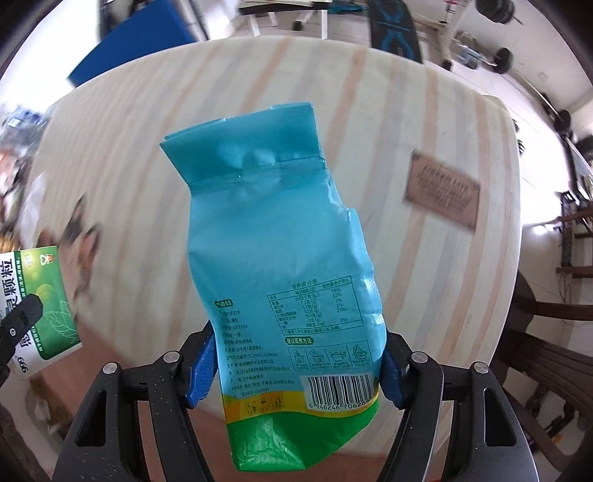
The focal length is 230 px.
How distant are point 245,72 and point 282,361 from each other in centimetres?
23.5

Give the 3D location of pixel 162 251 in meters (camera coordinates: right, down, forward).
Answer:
(-0.108, 0.001, 0.164)

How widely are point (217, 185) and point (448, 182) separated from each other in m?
0.179

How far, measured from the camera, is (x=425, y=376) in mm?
64

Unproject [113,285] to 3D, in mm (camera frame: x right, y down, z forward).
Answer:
(-178, 34, 170)

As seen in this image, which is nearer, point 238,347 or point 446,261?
point 238,347

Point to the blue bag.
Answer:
[282,260]

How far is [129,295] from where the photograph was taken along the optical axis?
167mm

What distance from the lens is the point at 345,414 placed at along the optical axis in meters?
0.080

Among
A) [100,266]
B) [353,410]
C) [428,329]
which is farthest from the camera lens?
[100,266]

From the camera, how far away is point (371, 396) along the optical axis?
8.1 cm

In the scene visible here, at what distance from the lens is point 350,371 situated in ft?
0.279

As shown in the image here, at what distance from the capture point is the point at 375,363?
0.085 metres

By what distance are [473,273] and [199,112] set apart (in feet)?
0.919

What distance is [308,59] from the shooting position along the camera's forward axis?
16.3cm

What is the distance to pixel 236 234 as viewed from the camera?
0.318ft

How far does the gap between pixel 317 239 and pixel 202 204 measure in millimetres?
56

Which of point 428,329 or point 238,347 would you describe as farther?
point 428,329
